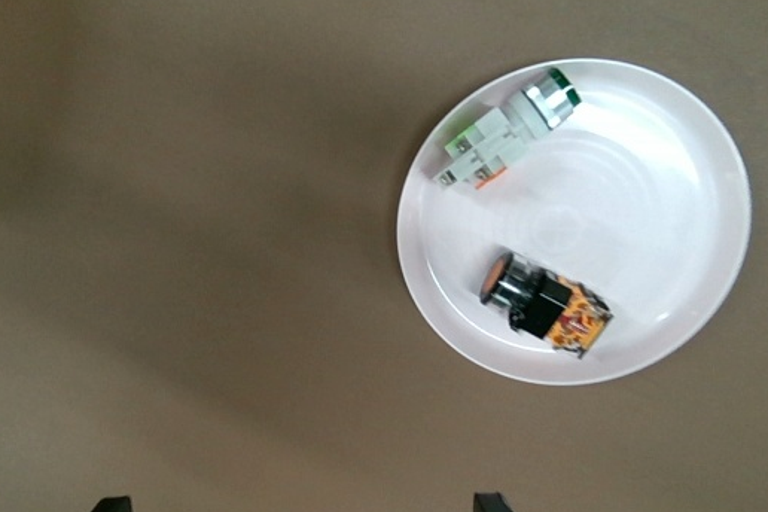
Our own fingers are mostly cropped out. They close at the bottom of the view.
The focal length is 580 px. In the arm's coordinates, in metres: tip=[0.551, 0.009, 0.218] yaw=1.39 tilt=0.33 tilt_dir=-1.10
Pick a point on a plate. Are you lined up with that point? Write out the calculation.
Plate: pixel (630, 200)
Spot straight below the gripper: (406, 292)
Error right in the image ≈ 0.123 m
Error up in the image ≈ 0.057 m
Image right, in the arm's axes = (cos(yaw), sin(yaw)) = (cos(1.39), sin(1.39)) = (0.180, 0.984)
Image up, in the arm's axes = (-sin(yaw), cos(yaw)) = (-0.984, 0.180)
Move = error right × image right + error up × image up = 0.123 × (0.180, 0.984) + 0.057 × (-0.984, 0.180) = (-0.034, 0.131) m
Goal = tip + move = (0.551, 0.009) + (-0.034, 0.131) = (0.517, 0.140) m
Distance to move = √((-0.034)² + 0.131²) = 0.135 m
Lined up (within 0.02 m)? 0.135 ≥ 0.02, so no
